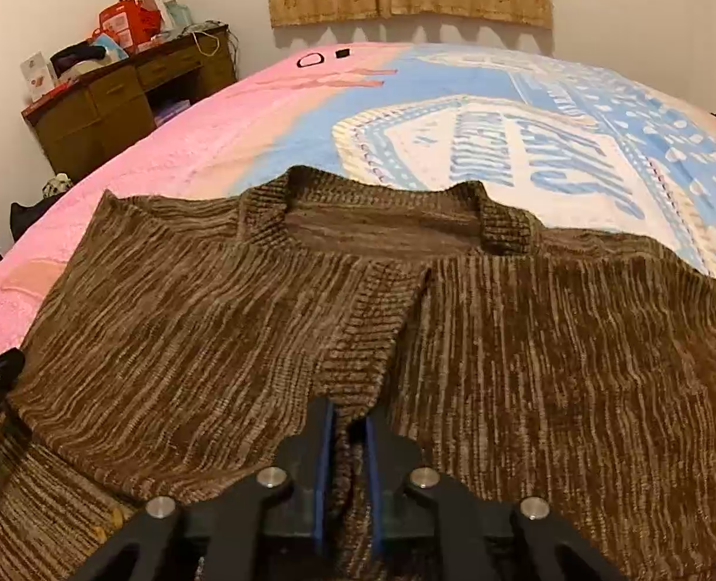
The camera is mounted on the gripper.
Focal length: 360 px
camera depth of the spot at pixel (x=369, y=275) ... 6.4 inches
3D dist the spot at pixel (x=216, y=244) to the spot at pixel (x=139, y=93) ... 64.1 inches
the spot at pixel (x=307, y=214) range from camera ... 8.1 inches
the spot at pixel (x=522, y=138) camera depth ... 11.2 inches
